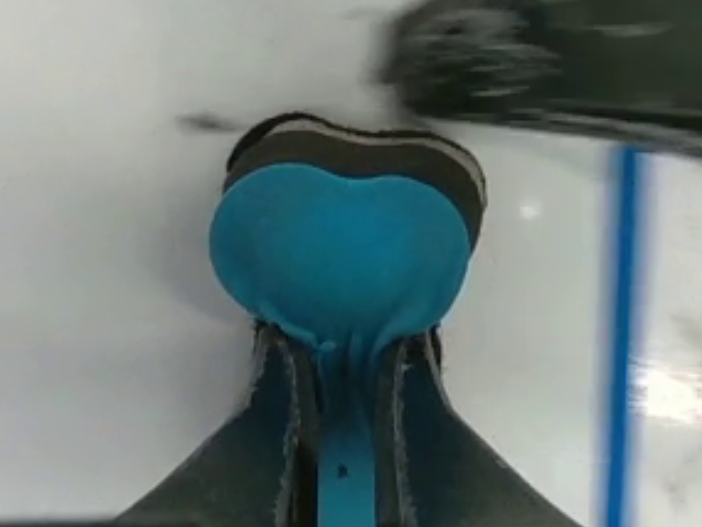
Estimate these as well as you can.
Find the distance between pixel column 104, row 353 and the camera.
Around 0.244 m
Say the depth of pixel column 700, row 77.
Around 0.128 m
Can you measure pixel column 572, row 215 to pixel column 552, row 518?
Around 0.167 m
